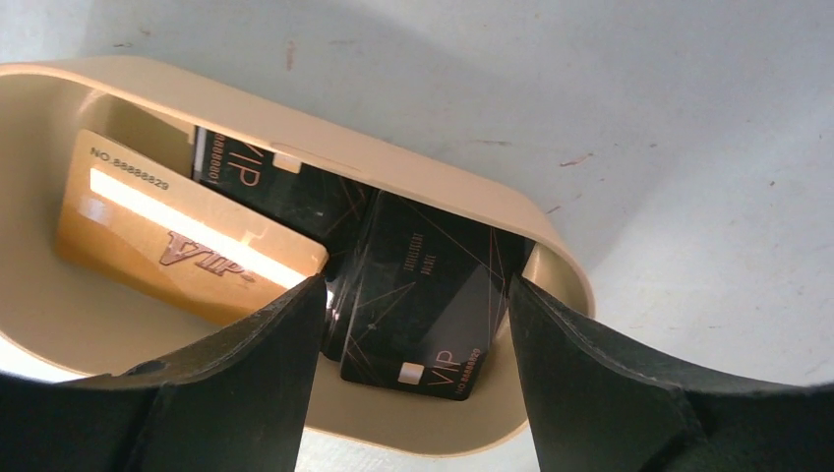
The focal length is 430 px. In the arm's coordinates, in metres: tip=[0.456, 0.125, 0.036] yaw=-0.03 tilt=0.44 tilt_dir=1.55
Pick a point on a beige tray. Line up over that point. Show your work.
Beige tray: pixel (77, 319)
Spot straight below the gripper: (416, 282)
Offset right in the image: about -0.118 m
Offset up in the image: about -0.011 m
Image right, in the arm's axes = (cos(yaw), sin(yaw)) = (cos(-0.03), sin(-0.03)) = (1.000, -0.030)
Image up, in the arm's axes = (-sin(yaw), cos(yaw)) = (0.030, 1.000)
Move = offset right * image right + offset up * image up = -0.118 * (1.000, -0.030) + (-0.011) * (0.030, 1.000) = (-0.118, -0.007) m
Goal = tip + move = (0.456, 0.125) + (-0.118, -0.007) = (0.338, 0.118) m
Distance to move = sqrt((-0.118)^2 + (-0.007)^2) = 0.118 m
Lined up to begin with (within 0.02 m)? 0.118 >= 0.02, so no
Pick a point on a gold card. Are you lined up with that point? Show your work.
Gold card: pixel (151, 230)
Spot straight below the gripper: (416, 282)
Offset right in the image: about -0.092 m
Offset up in the image: about 0.018 m
Image right, in the arm's axes = (cos(yaw), sin(yaw)) = (cos(-0.03), sin(-0.03)) = (1.000, -0.030)
Image up, in the arm's axes = (-sin(yaw), cos(yaw)) = (0.030, 1.000)
Move = offset right * image right + offset up * image up = -0.092 * (1.000, -0.030) + 0.018 * (0.030, 1.000) = (-0.091, 0.021) m
Goal = tip + move = (0.456, 0.125) + (-0.091, 0.021) = (0.365, 0.146) m
Distance to move = sqrt((-0.091)^2 + 0.021^2) = 0.093 m
Lined up (within 0.02 m)? 0.093 >= 0.02, so no
